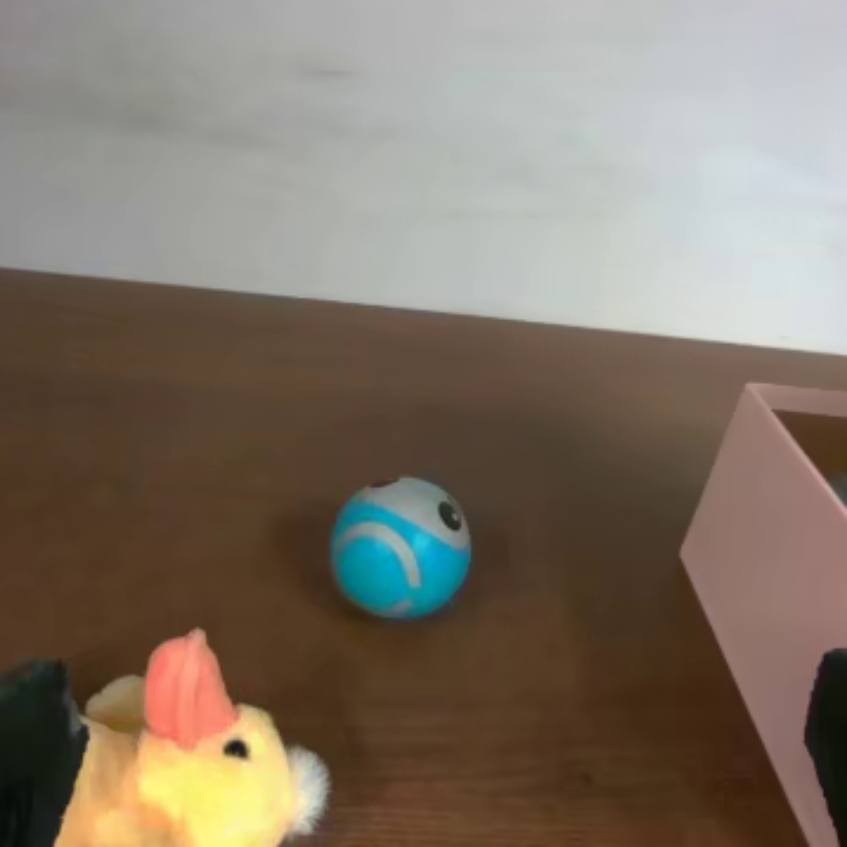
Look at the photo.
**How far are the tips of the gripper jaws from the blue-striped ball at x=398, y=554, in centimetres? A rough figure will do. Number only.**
20

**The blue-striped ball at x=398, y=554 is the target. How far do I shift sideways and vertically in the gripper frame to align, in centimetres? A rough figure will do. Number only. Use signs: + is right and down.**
-2, 10

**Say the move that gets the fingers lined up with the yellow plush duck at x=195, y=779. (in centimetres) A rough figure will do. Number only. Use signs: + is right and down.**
-7, 11

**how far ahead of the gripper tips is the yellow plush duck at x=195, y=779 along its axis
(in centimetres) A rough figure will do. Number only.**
7

